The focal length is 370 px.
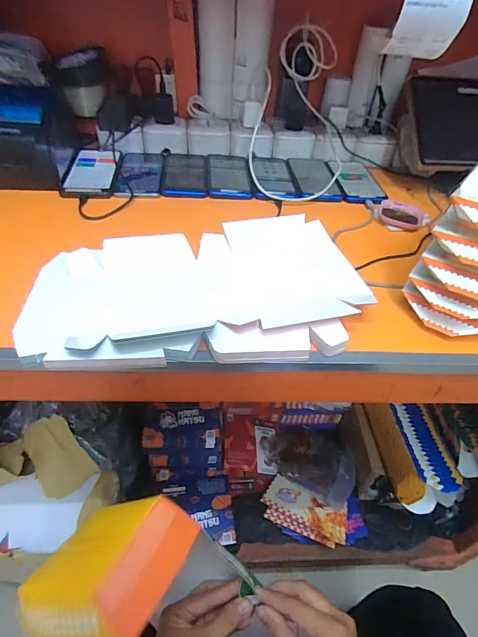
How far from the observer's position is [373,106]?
0.81 m

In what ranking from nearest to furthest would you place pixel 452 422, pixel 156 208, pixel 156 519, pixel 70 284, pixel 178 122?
pixel 156 519 < pixel 70 284 < pixel 156 208 < pixel 178 122 < pixel 452 422

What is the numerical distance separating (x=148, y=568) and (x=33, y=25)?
0.91 meters

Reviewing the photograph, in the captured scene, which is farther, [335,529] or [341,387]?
[335,529]

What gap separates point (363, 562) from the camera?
2.969 ft

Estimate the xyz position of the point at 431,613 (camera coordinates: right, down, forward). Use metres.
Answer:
(0.310, 0.475, 0.545)

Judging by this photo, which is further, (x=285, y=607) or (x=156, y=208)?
(x=156, y=208)

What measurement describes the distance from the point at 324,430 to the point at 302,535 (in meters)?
0.33

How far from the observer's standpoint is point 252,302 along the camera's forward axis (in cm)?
41.5

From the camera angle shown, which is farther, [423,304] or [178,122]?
[178,122]

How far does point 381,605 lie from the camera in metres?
0.58

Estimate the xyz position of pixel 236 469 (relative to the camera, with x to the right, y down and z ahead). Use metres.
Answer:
(-0.007, 0.403, 0.938)

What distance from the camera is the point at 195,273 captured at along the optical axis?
0.44m

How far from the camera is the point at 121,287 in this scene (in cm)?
41.0

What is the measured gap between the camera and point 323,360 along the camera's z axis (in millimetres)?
376

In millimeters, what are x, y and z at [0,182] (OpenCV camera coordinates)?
(-389, -218, 628)

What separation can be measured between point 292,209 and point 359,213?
114 mm

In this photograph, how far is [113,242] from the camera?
1.421 ft

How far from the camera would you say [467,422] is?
0.82 m

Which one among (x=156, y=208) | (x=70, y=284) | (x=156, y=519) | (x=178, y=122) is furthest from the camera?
(x=178, y=122)

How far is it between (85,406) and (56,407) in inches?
2.31

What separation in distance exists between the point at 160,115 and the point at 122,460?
2.529 ft

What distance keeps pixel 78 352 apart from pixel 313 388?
9.61 inches
